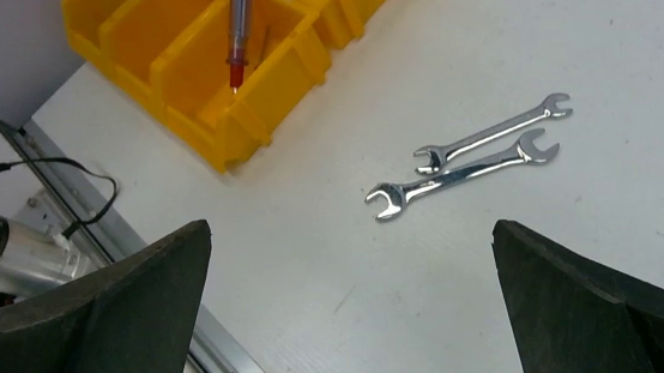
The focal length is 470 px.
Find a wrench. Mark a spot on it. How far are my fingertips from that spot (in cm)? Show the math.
Where the fingertips would meet: pixel (349, 234), depth ≈ 14.9 cm
Wrench: pixel (441, 154), depth ≈ 42.8 cm
Forward = object depth − fingertip depth = 42.8 − 14.9 = 27.9 cm
Right of the fingertips ≈ 8.0 cm
Down from the fingertips ≈ -2.9 cm
Straight-line distance = √(forward² + right² + down²) = √(27.9² + 8.0² + (-2.9)²) = 29.2 cm
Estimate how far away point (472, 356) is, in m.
0.348
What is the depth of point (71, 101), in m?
0.629
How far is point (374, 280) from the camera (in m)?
0.396
